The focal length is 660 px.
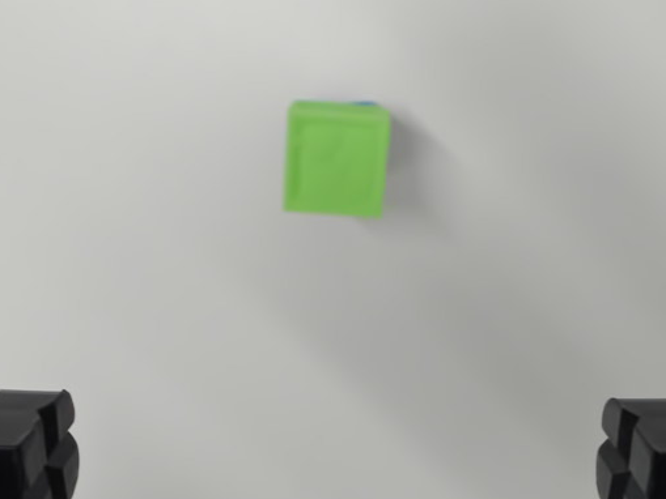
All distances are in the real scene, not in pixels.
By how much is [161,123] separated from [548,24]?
264 mm

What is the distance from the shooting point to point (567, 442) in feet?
1.69

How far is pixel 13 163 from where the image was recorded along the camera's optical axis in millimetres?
461

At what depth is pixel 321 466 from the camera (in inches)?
20.77

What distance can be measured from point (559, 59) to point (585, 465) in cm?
31.2

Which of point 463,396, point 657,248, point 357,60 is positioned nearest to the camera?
point 357,60

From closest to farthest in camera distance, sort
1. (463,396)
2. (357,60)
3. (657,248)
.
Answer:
1. (357,60)
2. (657,248)
3. (463,396)

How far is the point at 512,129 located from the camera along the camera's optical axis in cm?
44.6

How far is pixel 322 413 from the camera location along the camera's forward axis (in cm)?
51.3

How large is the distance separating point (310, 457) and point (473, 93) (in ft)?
0.99

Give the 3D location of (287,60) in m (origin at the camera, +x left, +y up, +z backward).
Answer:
(0.030, 0.125, -0.437)

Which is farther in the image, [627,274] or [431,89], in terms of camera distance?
[627,274]

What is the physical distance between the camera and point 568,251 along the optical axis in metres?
0.47

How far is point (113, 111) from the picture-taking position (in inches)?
17.69

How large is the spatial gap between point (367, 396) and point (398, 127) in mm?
206

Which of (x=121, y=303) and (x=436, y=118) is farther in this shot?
(x=121, y=303)

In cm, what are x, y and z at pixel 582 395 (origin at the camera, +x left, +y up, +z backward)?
(-19.0, -11.1, -50.2)

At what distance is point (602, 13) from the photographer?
42.3 centimetres

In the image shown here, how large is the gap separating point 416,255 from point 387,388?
10.8 centimetres

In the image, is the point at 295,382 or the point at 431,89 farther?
the point at 295,382

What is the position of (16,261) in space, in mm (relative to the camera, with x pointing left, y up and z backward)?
(226, -9, -482)

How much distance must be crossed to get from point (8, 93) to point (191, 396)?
9.84 inches

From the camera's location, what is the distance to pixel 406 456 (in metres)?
0.52
